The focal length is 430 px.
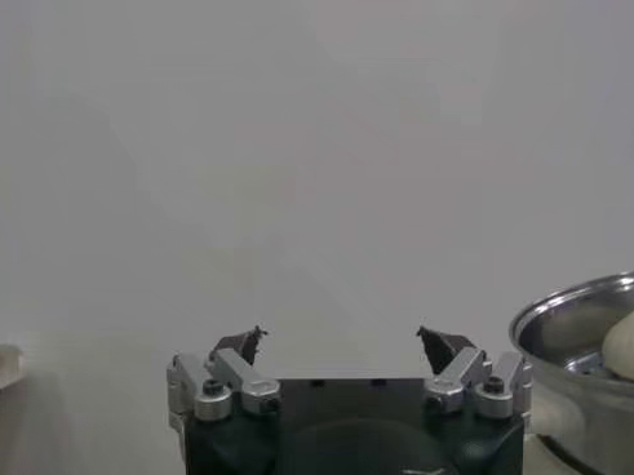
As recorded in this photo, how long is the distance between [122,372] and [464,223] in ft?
1.830

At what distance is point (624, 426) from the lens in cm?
24.6

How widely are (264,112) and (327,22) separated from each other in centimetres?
15.1

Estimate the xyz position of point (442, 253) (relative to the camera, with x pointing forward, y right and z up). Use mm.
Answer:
(615, 182, -23)

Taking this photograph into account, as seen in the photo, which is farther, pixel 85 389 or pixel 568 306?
pixel 85 389

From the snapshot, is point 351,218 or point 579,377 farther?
point 351,218

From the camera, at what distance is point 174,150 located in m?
0.609

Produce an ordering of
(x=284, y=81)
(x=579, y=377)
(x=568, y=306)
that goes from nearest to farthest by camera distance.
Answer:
(x=579, y=377)
(x=568, y=306)
(x=284, y=81)

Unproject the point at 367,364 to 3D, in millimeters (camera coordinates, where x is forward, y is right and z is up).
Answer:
(634, 76, -190)

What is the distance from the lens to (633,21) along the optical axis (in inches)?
22.78

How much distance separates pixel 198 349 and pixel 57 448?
0.284 metres

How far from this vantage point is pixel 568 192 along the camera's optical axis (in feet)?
1.975

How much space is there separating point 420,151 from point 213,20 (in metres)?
0.342

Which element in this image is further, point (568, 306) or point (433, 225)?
point (433, 225)

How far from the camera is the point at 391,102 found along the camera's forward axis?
1.955ft

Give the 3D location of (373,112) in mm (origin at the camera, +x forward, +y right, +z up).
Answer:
(598, 80, 175)

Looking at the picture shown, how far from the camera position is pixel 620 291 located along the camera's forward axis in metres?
0.419

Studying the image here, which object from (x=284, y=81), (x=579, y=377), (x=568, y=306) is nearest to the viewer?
(x=579, y=377)

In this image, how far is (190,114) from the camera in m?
0.603

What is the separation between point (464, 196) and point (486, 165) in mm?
53

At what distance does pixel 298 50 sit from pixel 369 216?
0.251m

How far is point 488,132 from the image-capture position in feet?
1.958

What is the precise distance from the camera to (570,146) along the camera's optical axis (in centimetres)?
59.6
